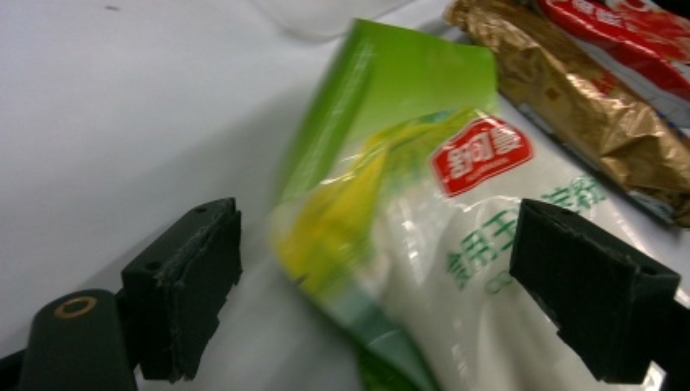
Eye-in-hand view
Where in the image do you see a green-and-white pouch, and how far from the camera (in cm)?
(x=456, y=245), 9.2 cm
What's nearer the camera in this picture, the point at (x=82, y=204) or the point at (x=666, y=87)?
Pretty sure it's the point at (x=82, y=204).
